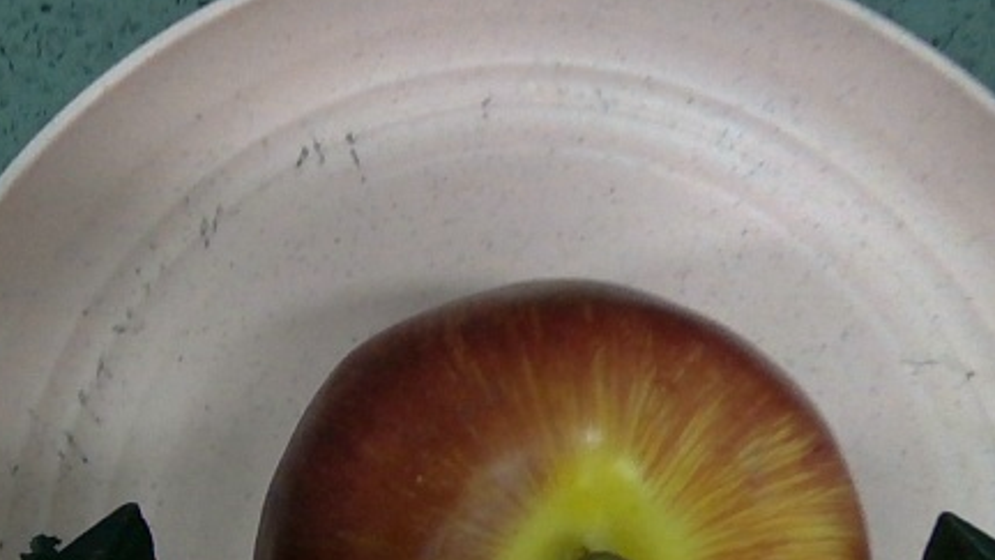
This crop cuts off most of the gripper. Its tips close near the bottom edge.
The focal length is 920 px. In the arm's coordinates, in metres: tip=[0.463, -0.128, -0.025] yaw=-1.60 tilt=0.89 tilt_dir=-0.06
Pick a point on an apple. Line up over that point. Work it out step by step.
Apple: pixel (565, 556)
Spot straight below the gripper: (535, 543)
Gap right in the image ≈ 0.002 m
Gap up in the image ≈ -0.003 m
Image right, in the arm's axes = (cos(yaw), sin(yaw)) = (cos(-1.60), sin(-1.60)) = (-0.029, -1.000)
Image up, in the arm's axes = (-sin(yaw), cos(yaw)) = (1.000, -0.029)
Move = gap right · image right + gap up · image up = 0.002 · (-0.029, -1.000) + (-0.003) · (1.000, -0.029) = (-0.003, -0.002) m
Goal = tip + move = (0.463, -0.128) + (-0.003, -0.002) = (0.460, -0.130) m
Distance to move = √((-0.003)² + (-0.002)²) = 0.004 m
Lined up already (within 0.02 m)? 0.004 < 0.02, so yes
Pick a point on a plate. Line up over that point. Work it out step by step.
Plate: pixel (415, 120)
Spot straight below the gripper: (535, 543)
Gap right in the image ≈ -0.014 m
Gap up in the image ≈ 0.086 m
Image right, in the arm's axes = (cos(yaw), sin(yaw)) = (cos(-1.60), sin(-1.60)) = (-0.029, -1.000)
Image up, in the arm's axes = (-sin(yaw), cos(yaw)) = (1.000, -0.029)
Move = gap right · image right + gap up · image up = -0.014 · (-0.029, -1.000) + 0.086 · (1.000, -0.029) = (0.086, 0.012) m
Goal = tip + move = (0.463, -0.128) + (0.086, 0.012) = (0.549, -0.116) m
Distance to move = √(0.086² + 0.012²) = 0.087 m
Lined up already (within 0.02 m)? 0.087 ≥ 0.02, so no
